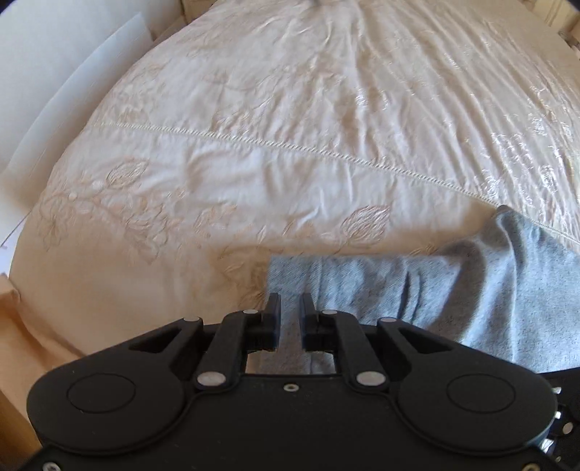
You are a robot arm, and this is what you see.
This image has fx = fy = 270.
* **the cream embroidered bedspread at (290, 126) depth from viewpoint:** 29.7 centimeters
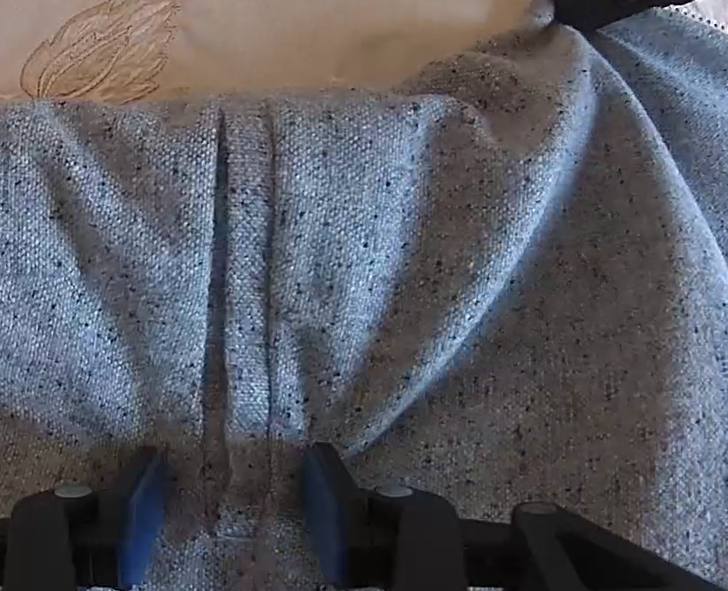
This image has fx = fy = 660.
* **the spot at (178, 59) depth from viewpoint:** 18.9 centimeters
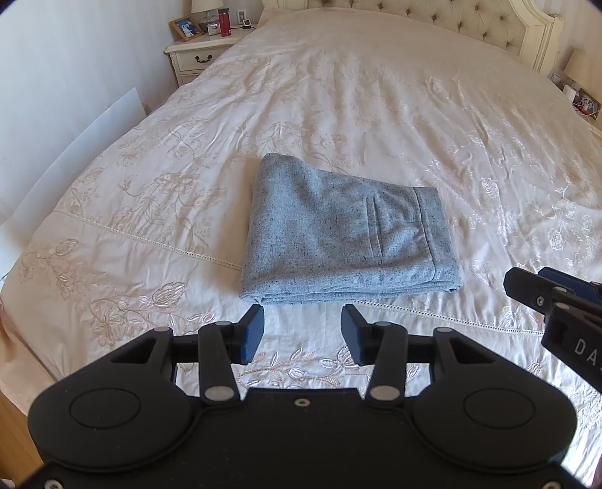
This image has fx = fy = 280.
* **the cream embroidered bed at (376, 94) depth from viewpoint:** 67.9 centimeters
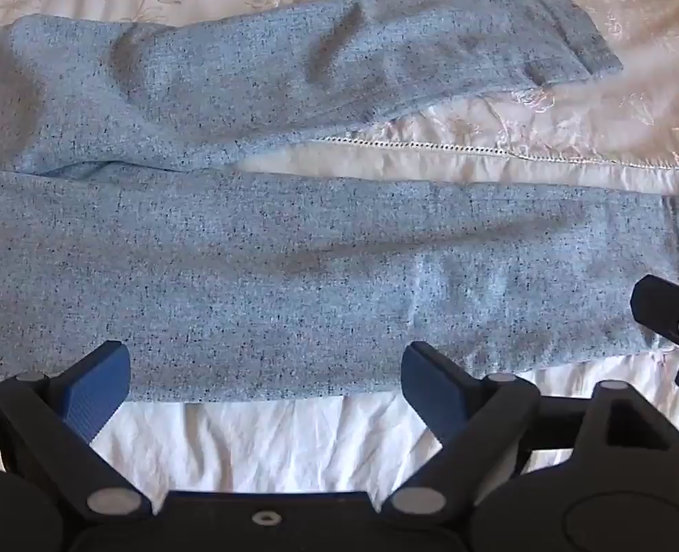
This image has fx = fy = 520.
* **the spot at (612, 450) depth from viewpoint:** 7.4 centimeters
